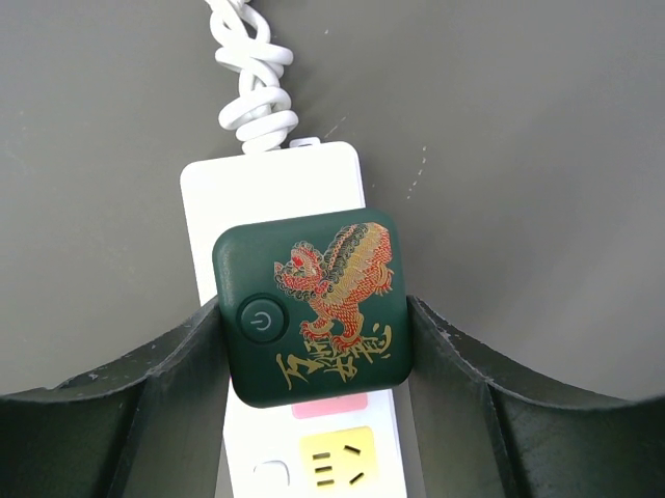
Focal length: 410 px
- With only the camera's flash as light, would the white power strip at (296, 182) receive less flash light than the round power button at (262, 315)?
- yes
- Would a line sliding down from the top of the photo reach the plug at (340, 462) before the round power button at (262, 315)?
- no
